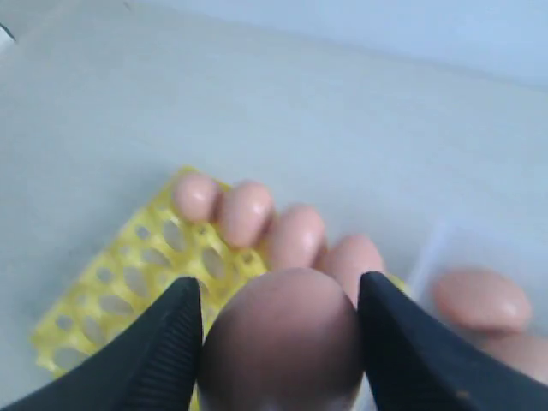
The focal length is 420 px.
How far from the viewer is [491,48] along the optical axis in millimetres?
413

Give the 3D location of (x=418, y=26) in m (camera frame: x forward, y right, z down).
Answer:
(0.437, 0.150, -0.167)

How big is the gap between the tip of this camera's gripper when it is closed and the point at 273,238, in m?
0.186

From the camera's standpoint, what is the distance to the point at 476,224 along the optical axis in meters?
0.347

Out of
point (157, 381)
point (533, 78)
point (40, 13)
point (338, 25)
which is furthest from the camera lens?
point (40, 13)

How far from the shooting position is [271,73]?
1.647 feet

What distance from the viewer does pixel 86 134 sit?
511 millimetres

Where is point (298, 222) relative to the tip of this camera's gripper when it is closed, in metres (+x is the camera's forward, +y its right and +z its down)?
(0.178, 0.017, -0.010)

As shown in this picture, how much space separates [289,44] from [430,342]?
1.607 feet

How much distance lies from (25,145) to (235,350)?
0.528 metres

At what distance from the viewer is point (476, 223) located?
1.140 ft

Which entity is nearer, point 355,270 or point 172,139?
point 355,270

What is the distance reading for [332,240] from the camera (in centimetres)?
36.5

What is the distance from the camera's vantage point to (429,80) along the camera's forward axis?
442 millimetres

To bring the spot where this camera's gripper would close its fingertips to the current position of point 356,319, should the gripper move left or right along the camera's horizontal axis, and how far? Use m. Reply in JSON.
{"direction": "right", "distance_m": 0.020}

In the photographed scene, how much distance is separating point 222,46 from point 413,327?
0.519 m

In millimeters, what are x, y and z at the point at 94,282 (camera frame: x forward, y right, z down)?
(346, -144, 77)

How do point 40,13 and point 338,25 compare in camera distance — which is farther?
point 40,13

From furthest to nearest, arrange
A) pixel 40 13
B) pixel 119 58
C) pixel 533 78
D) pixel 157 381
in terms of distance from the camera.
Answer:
1. pixel 40 13
2. pixel 119 58
3. pixel 533 78
4. pixel 157 381

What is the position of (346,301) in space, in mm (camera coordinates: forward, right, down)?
(107, 19, 29)

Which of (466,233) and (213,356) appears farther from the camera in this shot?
(466,233)

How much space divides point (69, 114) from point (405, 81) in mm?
408

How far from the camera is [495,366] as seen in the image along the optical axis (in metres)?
0.072

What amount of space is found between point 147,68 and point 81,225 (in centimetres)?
23.5

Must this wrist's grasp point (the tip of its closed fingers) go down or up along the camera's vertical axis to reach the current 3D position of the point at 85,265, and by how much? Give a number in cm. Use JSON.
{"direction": "down", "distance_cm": 3.9}

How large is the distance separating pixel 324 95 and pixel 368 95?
0.047m

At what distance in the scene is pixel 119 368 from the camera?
0.074 metres
